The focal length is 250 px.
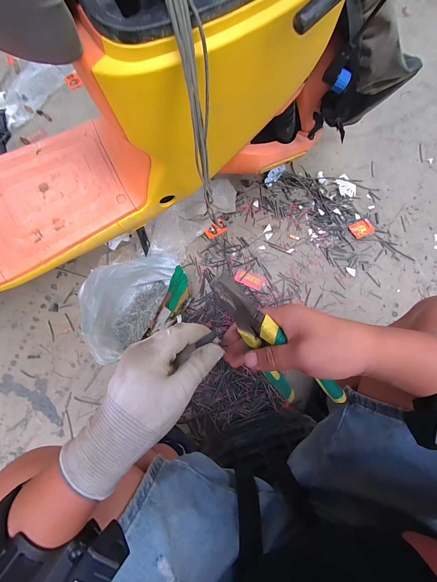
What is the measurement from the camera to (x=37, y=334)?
0.76 m

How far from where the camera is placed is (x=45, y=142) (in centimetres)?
57.1

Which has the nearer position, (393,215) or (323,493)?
(323,493)

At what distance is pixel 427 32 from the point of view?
101.3cm

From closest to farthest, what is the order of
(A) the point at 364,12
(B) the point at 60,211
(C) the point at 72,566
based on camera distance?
(C) the point at 72,566, (A) the point at 364,12, (B) the point at 60,211

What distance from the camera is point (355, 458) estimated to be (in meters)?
0.35

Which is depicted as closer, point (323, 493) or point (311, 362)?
point (311, 362)

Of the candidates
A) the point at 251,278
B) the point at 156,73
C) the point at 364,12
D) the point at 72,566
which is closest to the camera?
the point at 72,566

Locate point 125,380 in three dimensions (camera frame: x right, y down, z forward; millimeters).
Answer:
(-78, 75, 206)

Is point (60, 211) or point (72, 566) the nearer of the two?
point (72, 566)

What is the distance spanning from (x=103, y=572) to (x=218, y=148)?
0.59 metres

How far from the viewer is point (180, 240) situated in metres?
0.79

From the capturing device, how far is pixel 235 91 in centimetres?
36.6

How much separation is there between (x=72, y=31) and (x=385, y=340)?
38.7cm

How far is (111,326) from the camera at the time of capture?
2.358 feet

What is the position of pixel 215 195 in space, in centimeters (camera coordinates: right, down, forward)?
(-0.9, -30.8, 79.2)

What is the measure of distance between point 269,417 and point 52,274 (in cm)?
78.8

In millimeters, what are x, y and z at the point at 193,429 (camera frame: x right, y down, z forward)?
(-71, 393, 697)

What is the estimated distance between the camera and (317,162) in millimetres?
875

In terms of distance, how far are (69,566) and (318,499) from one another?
0.33 meters

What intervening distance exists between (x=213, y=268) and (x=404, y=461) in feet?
2.04

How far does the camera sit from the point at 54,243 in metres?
0.56

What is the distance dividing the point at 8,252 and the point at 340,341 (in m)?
0.68
